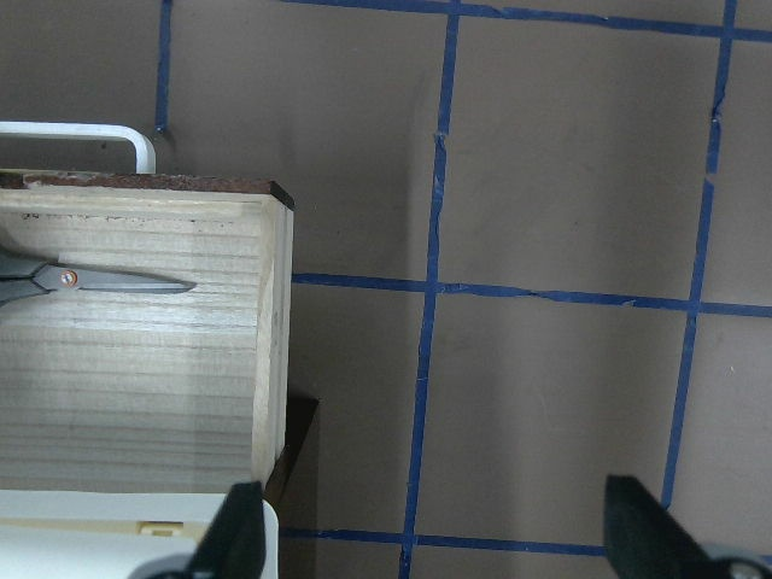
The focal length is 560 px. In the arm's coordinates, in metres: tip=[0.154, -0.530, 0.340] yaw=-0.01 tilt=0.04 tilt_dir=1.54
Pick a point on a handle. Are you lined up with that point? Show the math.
Handle: at (76, 132)
Going straight down, the gripper lands at: (403, 334)
Error right in the picture ~ -0.206 m
Error up in the picture ~ 0.152 m
Picture right, in the arm's axes = (cos(yaw), sin(yaw)) = (cos(-0.01), sin(-0.01)) = (1.000, -0.010)
Picture up, in the arm's axes = (-sin(yaw), cos(yaw)) = (0.010, 1.000)
Move = error right * picture right + error up * picture up = -0.206 * (1.000, -0.010) + 0.152 * (0.010, 1.000) = (-0.204, 0.154) m
Target = tip + move = (0.154, -0.530) + (-0.204, 0.154) = (-0.050, -0.376) m
Distance to move = sqrt((-0.204)**2 + 0.154**2) = 0.256 m
Lined up (within 0.02 m)? 0.256 >= 0.02, so no
